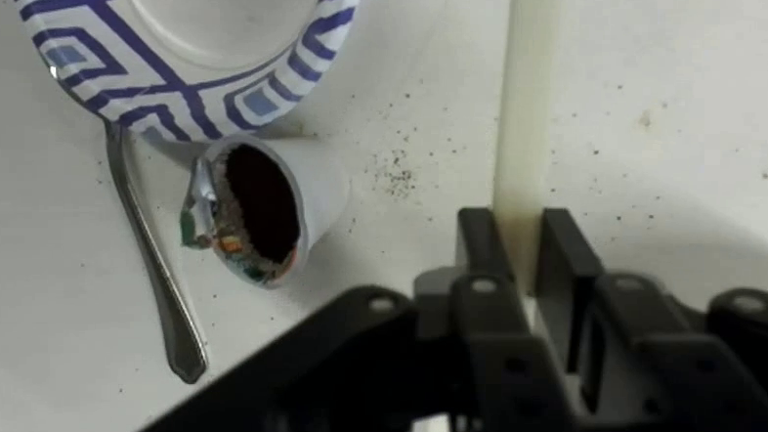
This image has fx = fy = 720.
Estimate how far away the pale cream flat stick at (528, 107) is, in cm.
14.4
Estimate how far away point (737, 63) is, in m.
0.220
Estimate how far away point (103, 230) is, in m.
0.340
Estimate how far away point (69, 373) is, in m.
0.376
